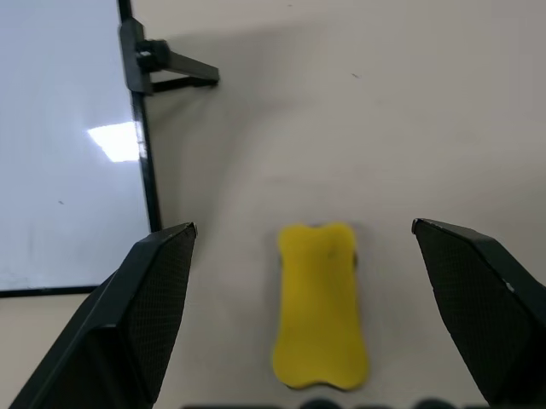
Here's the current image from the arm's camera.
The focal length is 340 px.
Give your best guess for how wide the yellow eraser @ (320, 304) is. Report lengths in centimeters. 3.6
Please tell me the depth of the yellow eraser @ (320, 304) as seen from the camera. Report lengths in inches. 6.1
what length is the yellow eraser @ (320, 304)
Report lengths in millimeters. 72
